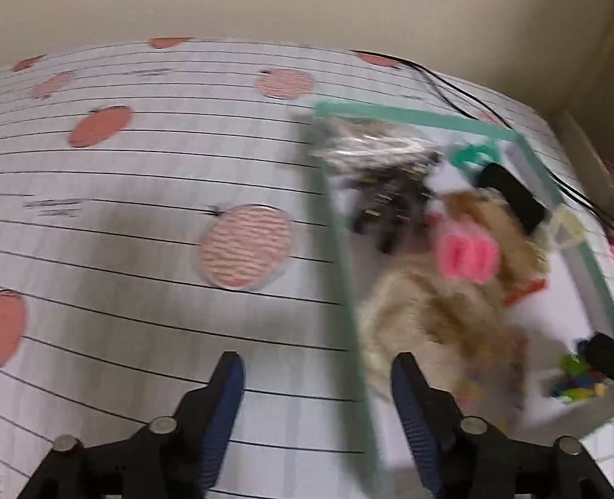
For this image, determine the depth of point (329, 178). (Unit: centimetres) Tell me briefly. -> 22.9 centimeters.
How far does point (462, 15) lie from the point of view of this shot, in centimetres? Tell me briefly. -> Roughly 38.5 centimeters.
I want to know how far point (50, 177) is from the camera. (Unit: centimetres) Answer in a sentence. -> I'd say 24.5 centimeters.
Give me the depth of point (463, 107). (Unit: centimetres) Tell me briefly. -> Roughly 37.6 centimeters from the viewpoint.
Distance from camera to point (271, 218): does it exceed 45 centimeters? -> No
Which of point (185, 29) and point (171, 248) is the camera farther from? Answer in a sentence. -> I think point (185, 29).
